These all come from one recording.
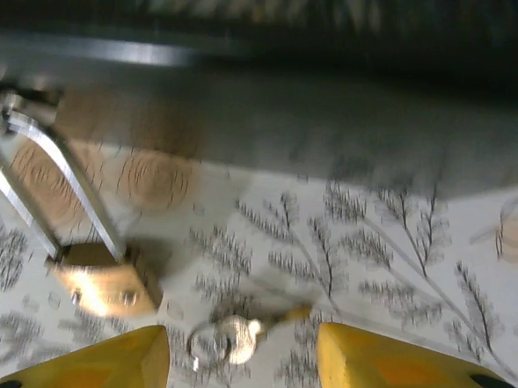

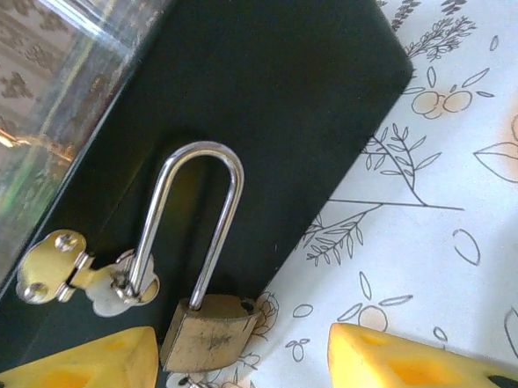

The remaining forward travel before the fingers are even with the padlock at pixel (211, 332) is 0.7in.
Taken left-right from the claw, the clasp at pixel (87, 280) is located 1.7in left.
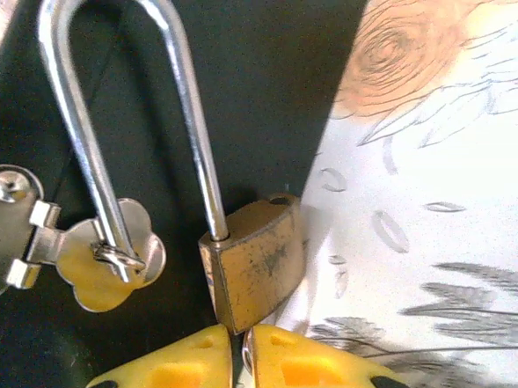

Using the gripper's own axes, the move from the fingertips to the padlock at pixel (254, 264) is 0.1in right, 1.0in up and 0.0in forward.
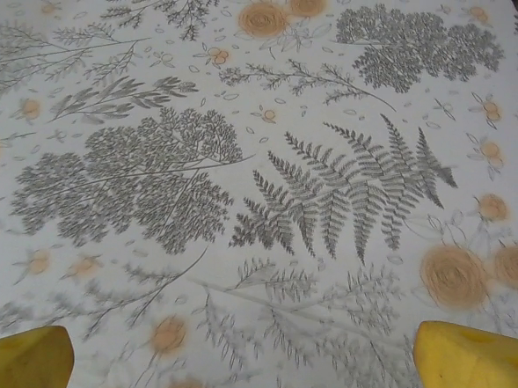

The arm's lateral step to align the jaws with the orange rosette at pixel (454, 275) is 5.2in right.
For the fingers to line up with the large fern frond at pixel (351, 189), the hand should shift 2.9in right.
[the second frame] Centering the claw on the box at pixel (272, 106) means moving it 0.4in right and 2.2in up.
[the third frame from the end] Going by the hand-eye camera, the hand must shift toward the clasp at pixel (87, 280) up.
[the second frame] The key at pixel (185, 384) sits 2.3in from the gripper's fingertips.
